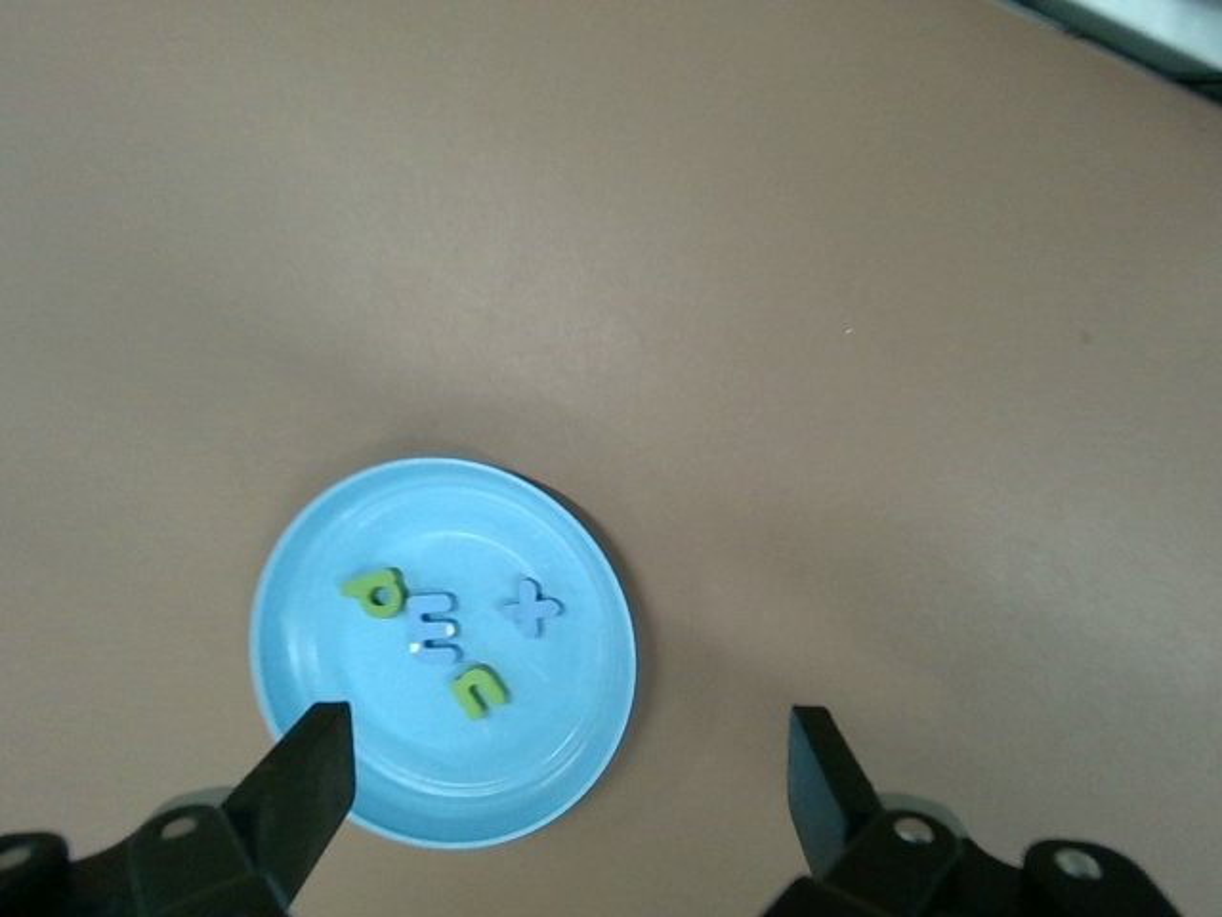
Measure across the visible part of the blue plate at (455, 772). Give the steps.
Actual size ~ 19.8 cm
Edge pixels: (312, 505), (581, 794)
Size in the image = sqrt((581 - 312)**2 + (794 - 505)**2) = 395 px
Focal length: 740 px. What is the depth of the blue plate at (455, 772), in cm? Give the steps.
Depth = focal length * actual size / size in the image = 740 * 19.8 / 395 = 37.1 cm
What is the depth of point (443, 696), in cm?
38.6
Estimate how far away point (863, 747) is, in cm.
37.2
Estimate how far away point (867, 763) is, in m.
0.372
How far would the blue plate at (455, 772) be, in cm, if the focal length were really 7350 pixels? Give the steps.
Depth = focal length * actual size / size in the image = 7350 * 19.8 / 395 = 368.4 cm
